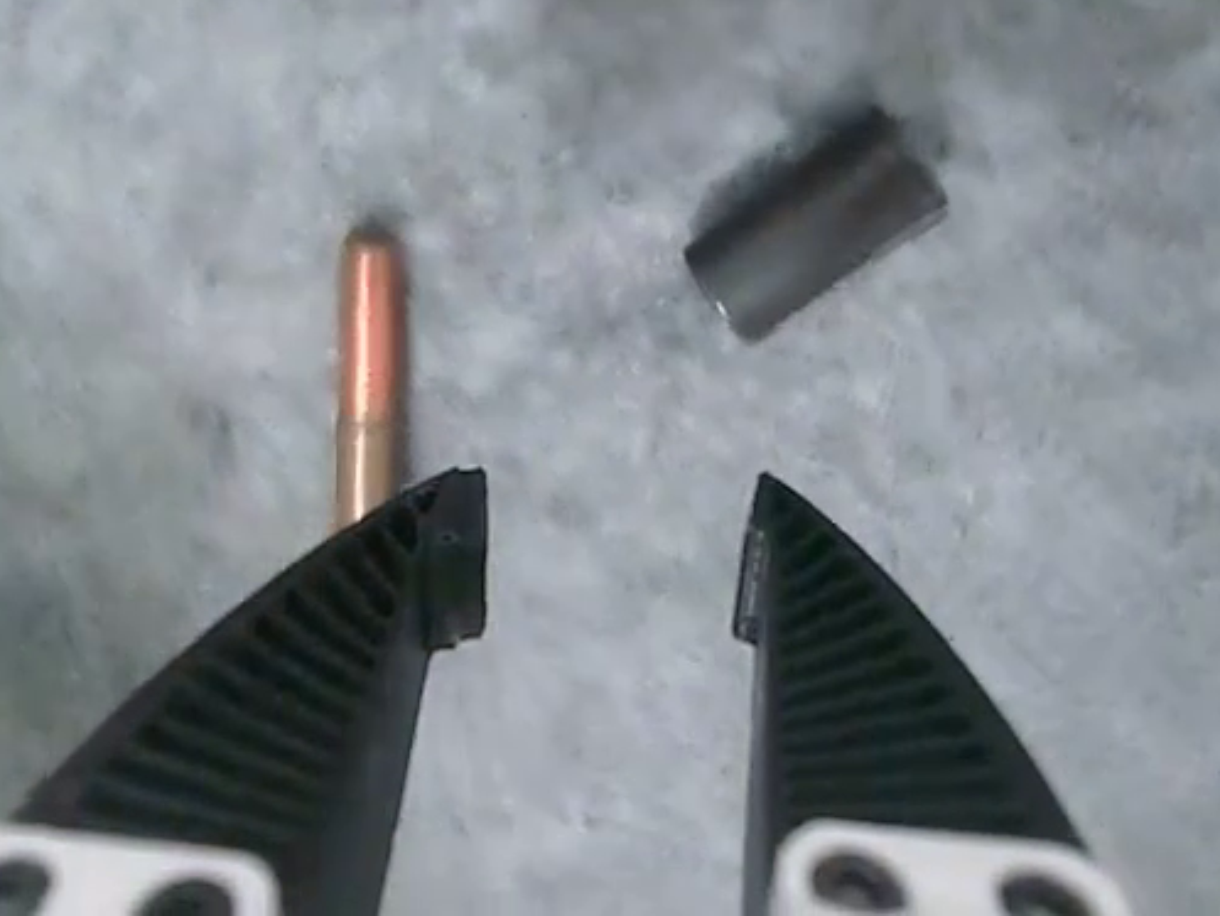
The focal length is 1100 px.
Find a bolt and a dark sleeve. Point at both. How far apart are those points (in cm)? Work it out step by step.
Bolt: pixel (366, 376), depth ≈ 17.0 cm
Dark sleeve: pixel (818, 222), depth ≈ 15.1 cm
Offset in the image plane ≈ 6.9 cm
Depth offset = 17.0 - 15.1 = 1.9 cm
Straight-line distance = √(offset in the image plane² + depth offset²) = √(6.9² + 1.9²) = 7.2 cm
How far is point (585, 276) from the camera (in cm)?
17.2
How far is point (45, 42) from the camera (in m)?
0.163
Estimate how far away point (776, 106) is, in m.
0.161
